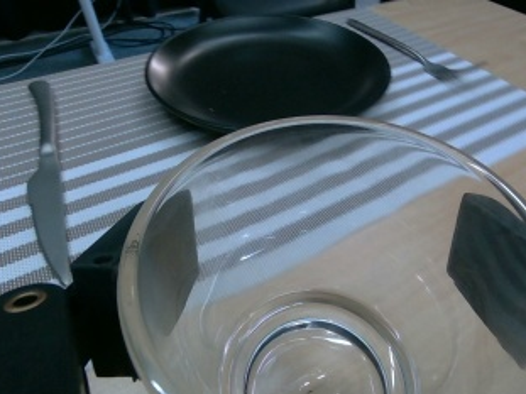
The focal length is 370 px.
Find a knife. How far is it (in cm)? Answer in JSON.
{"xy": [46, 202], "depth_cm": 23.8}
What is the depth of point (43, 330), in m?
0.055
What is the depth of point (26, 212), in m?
0.234
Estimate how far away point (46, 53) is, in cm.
162.8
